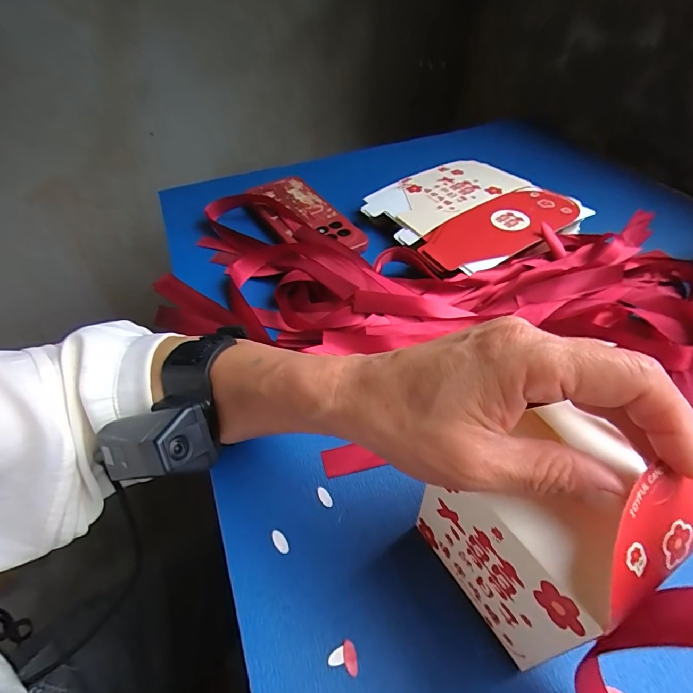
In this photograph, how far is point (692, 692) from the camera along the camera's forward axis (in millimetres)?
181

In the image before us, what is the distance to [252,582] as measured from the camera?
205mm

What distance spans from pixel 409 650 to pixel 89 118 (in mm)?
859

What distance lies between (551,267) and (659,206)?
0.257 m

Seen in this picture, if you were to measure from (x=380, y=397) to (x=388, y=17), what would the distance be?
2.858 ft

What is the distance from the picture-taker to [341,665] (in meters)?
0.185

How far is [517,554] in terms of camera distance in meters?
0.152

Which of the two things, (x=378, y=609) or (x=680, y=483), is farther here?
(x=378, y=609)

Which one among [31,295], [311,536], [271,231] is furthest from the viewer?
[31,295]

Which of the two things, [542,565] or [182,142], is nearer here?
[542,565]

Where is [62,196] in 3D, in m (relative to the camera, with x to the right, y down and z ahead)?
(-0.501, -0.264, 0.702)

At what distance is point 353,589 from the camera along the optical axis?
20.8cm

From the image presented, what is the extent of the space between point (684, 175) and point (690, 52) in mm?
139

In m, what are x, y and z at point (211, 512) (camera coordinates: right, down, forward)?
(-0.186, 0.229, 0.550)

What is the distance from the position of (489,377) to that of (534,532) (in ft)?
0.210

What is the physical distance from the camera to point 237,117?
2.263 ft

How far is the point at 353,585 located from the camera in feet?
0.688

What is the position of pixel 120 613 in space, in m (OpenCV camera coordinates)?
(-0.250, 0.296, 0.440)

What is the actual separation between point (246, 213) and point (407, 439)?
380 millimetres

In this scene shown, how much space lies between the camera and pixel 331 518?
0.234m

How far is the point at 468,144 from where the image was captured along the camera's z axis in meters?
0.583

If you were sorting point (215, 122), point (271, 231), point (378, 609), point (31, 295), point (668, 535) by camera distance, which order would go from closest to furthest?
point (668, 535) < point (378, 609) < point (271, 231) < point (215, 122) < point (31, 295)

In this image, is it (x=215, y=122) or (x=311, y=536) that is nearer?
(x=311, y=536)
